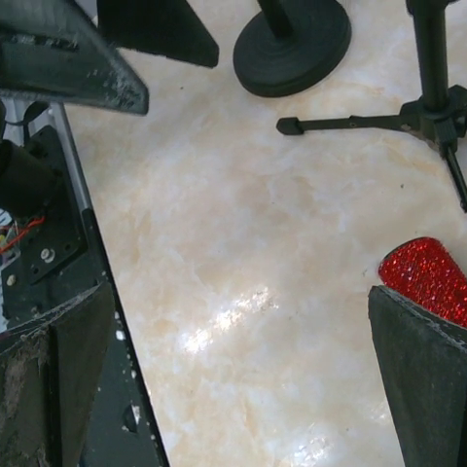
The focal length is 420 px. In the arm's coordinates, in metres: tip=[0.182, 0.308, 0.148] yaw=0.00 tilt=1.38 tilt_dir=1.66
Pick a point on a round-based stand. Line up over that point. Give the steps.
Round-based stand: pixel (293, 39)
Where the gripper would land: (333, 365)
Error right in the picture ≈ -0.004 m
Error up in the picture ≈ 0.270 m
Picture right, in the arm's axes = (cos(yaw), sin(yaw)) = (cos(0.00), sin(0.00)) = (1.000, 0.000)
Picture up, in the arm's axes = (-sin(yaw), cos(yaw)) = (0.000, 1.000)
Move = error right * picture right + error up * picture up = -0.004 * (1.000, 0.000) + 0.270 * (0.000, 1.000) = (-0.004, 0.270) m
Target = tip + move = (0.182, 0.308) + (-0.004, 0.270) = (0.178, 0.578) m
Distance to move = sqrt((-0.004)^2 + 0.270^2) = 0.270 m
Lined up before the move (within 0.02 m)? 0.270 >= 0.02, so no
